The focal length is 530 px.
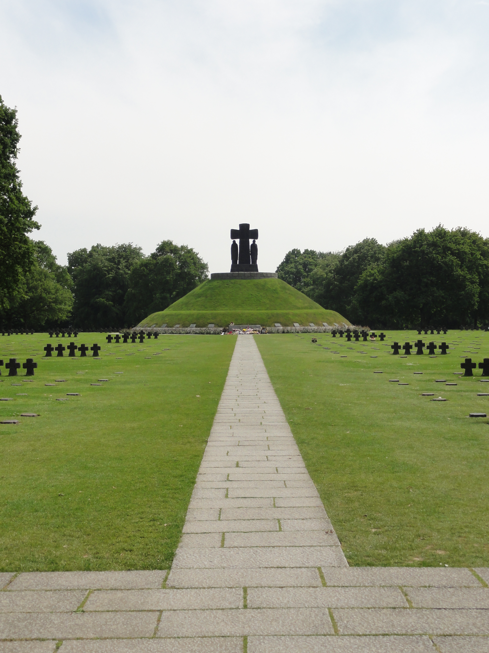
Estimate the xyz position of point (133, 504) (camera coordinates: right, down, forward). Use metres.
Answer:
(-1.25, 2.00, 6.01)

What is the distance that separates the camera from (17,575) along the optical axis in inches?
171

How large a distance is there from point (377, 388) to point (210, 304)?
6300cm

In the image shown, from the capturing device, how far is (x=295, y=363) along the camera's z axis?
2394 cm

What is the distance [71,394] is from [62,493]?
8.70 metres

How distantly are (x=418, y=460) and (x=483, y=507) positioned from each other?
1.91 m

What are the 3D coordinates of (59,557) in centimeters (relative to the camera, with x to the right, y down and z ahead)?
(-161, 202, 466)

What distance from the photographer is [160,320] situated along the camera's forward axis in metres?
71.4

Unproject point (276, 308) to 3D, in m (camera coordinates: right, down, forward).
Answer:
(4.67, -2.58, 76.75)

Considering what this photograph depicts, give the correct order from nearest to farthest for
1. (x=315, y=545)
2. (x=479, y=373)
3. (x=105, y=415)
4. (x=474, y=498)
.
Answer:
(x=315, y=545), (x=474, y=498), (x=105, y=415), (x=479, y=373)

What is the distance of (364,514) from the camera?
5.64m

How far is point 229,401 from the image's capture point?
13.2m

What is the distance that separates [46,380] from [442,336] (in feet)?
135

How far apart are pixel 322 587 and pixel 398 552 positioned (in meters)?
1.01

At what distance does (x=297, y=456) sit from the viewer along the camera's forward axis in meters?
7.98

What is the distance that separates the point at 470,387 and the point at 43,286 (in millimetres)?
73462

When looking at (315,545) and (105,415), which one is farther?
(105,415)

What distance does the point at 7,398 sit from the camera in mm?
14172

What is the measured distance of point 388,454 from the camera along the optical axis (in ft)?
26.8

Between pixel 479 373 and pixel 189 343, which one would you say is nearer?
pixel 479 373

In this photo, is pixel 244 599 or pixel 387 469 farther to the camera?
pixel 387 469

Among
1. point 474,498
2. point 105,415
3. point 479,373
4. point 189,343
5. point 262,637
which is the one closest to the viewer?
point 262,637

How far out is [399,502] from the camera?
5996 millimetres
